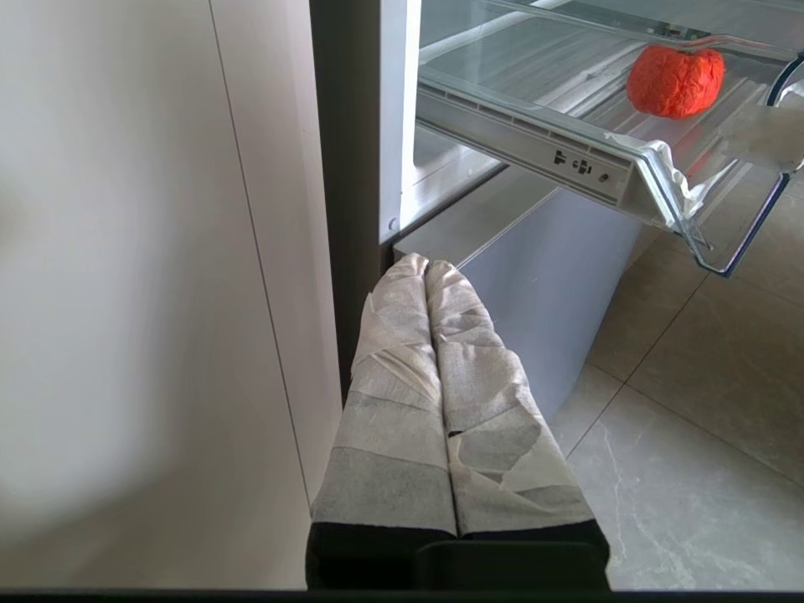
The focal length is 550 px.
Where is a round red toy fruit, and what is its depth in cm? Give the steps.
Pixel: (675, 78)
Edge pixels: (672, 118), (677, 49)
Size in the image = √((677 - 672)² + (118 - 49)²) = 69 px
Physical size ≈ 5.4 cm
Distance = focal length × physical size / size in the image = 550 × 5.4 / 69 = 43.0 cm
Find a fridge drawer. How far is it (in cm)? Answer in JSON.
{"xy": [523, 68], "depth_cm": 54.6}
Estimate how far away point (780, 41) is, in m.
0.583
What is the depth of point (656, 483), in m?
1.133
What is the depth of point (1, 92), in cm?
21.2
